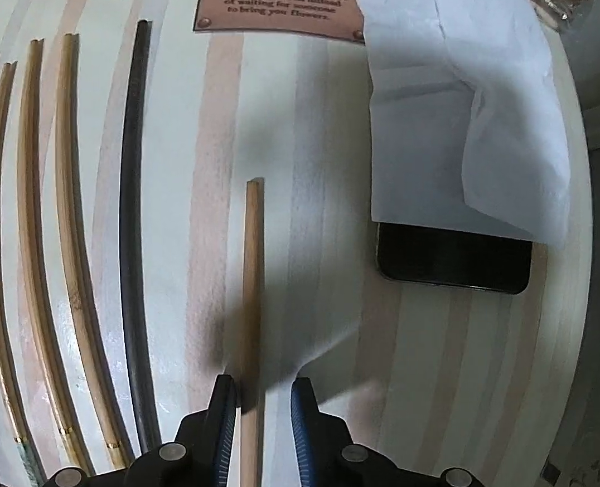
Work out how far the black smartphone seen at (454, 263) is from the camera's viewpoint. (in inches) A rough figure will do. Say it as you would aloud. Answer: Five inches.
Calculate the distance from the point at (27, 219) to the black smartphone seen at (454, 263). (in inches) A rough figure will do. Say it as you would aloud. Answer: Seven inches.
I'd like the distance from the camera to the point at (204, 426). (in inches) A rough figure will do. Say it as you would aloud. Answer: Three inches.
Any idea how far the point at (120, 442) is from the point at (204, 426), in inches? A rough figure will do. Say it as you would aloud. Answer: Two inches.
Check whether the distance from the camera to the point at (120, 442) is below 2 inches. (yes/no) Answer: No.
